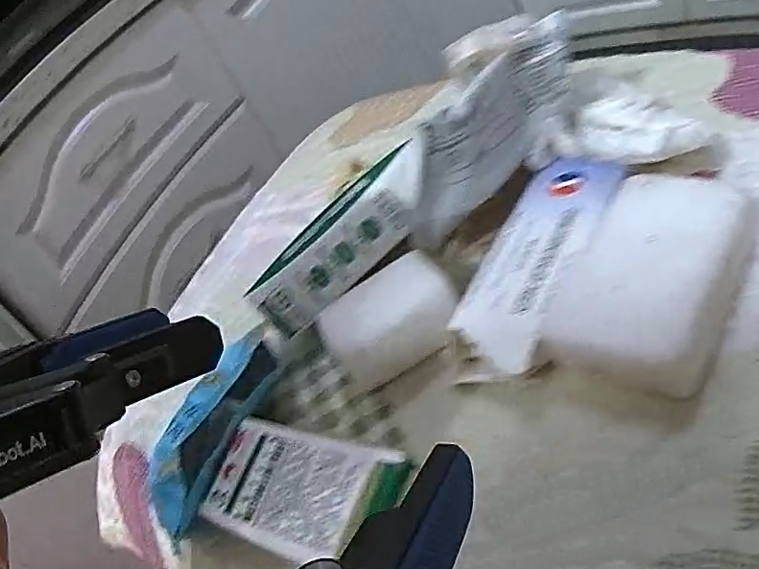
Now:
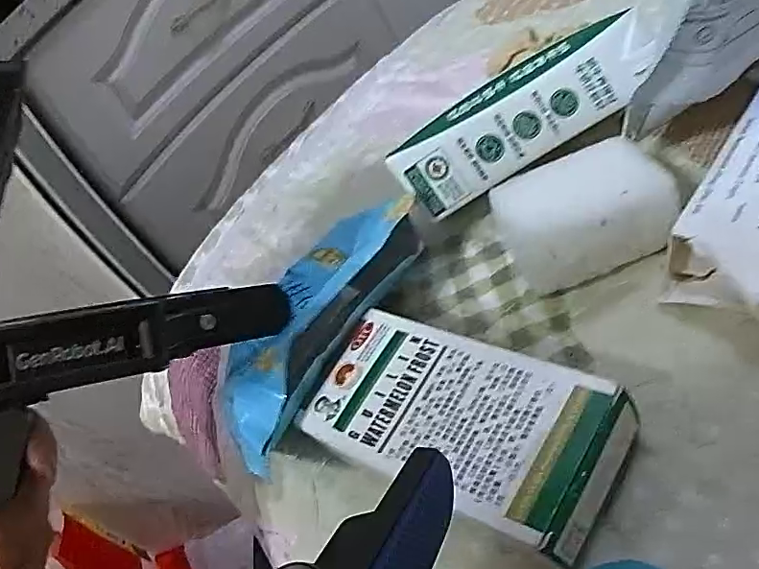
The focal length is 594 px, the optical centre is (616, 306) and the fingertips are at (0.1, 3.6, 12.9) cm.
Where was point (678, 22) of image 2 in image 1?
[425, 155]
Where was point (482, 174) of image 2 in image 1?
[317, 298]
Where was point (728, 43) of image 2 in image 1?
[487, 154]
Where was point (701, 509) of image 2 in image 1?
[486, 544]
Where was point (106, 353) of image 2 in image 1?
[31, 452]
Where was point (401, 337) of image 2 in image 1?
[264, 438]
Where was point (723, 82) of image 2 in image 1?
[491, 188]
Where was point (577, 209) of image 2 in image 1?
[376, 322]
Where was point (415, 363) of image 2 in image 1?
[273, 457]
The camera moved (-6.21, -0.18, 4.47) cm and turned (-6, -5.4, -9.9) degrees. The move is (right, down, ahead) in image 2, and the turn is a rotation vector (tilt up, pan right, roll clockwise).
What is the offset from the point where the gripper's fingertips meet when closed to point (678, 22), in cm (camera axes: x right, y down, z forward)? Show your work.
In image 1: (425, 155)
Lens distortion: too large to triangulate
Depth: about 17.7 cm
Right of the camera: about 2.1 cm
Down from the camera: about -9.3 cm
Offset = (right, down, depth) - fingertips = (2.1, -9.3, 17.7) - (0.1, 3.6, 12.9) = (2.0, -12.9, 4.8) cm
If I closed now, would that point be between the fingertips? no
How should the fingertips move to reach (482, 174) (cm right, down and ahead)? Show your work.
In image 1: (317, 298)
Lens distortion: too large to triangulate
Depth: about 22.9 cm
Right of the camera: about -5.4 cm
Down from the camera: about -5.3 cm
Offset = (right, down, depth) - fingertips = (-5.4, -5.3, 22.9) - (0.1, 3.6, 12.9) = (-5.5, -8.9, 10.0) cm
If I closed now, would that point be between the fingertips? no
